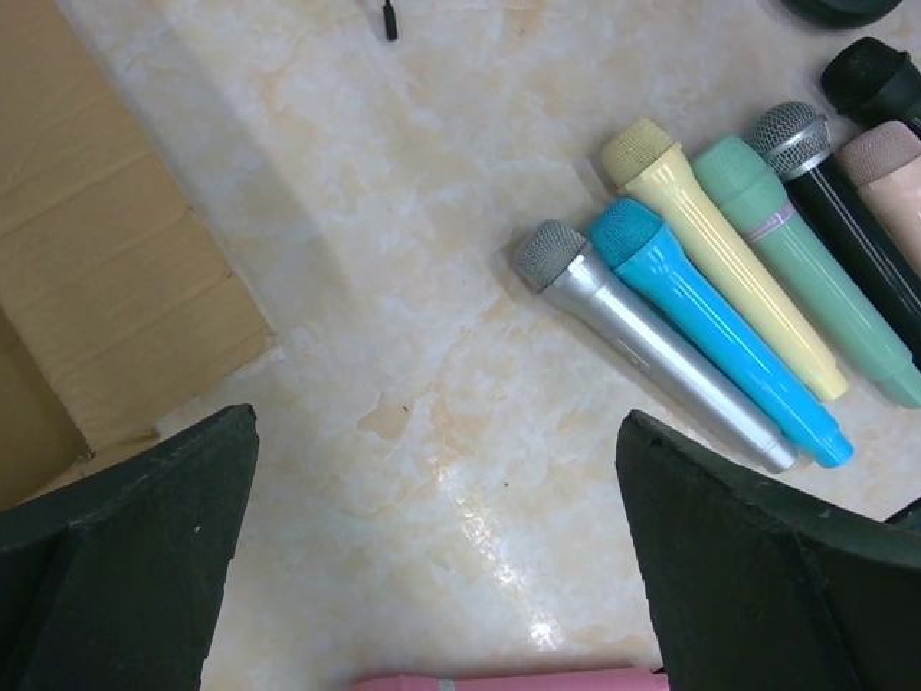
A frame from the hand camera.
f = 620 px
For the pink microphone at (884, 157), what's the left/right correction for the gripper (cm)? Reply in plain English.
From here, 30.9 cm right.
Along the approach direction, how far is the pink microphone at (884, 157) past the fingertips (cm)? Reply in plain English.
About 28.7 cm, forward only.
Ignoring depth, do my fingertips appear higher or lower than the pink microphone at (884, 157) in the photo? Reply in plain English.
The fingertips are lower in the photo.
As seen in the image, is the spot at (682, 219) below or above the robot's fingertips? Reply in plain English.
The spot at (682, 219) appears above the robot's fingertips in the image.
